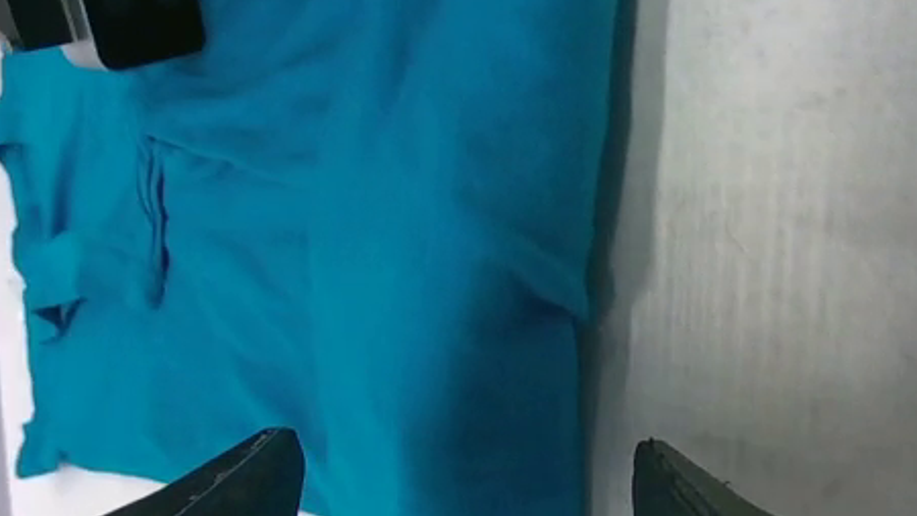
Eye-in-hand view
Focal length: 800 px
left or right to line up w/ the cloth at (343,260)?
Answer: left
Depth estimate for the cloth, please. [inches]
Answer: 6.5 in
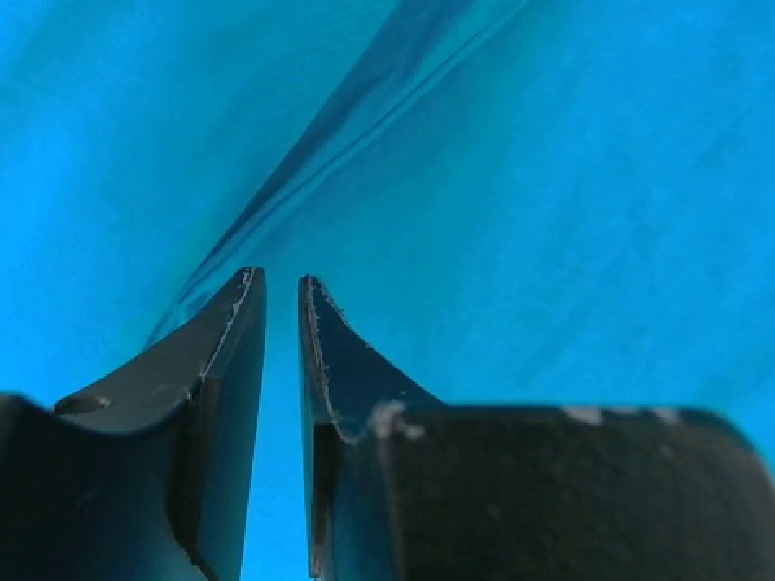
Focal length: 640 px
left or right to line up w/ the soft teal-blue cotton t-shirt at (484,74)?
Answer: right
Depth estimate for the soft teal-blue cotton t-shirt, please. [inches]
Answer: 6.2 in
